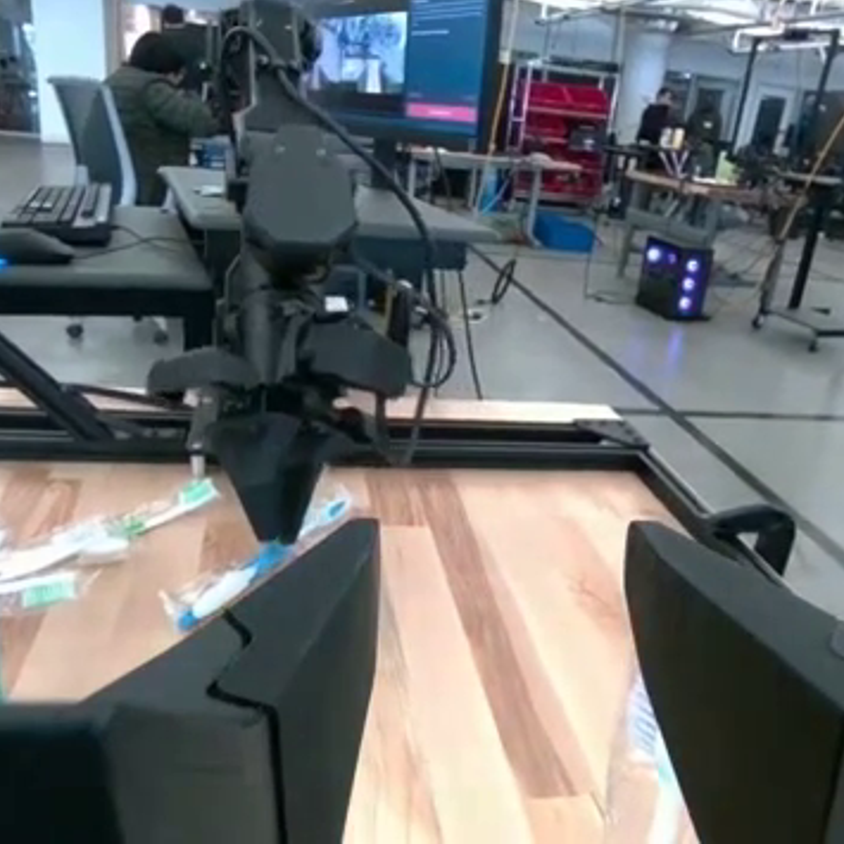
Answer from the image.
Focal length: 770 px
The end effector points straight at the packaged toothbrush seen at (189, 605) after shifting 6.6 in left and 9.2 in down.
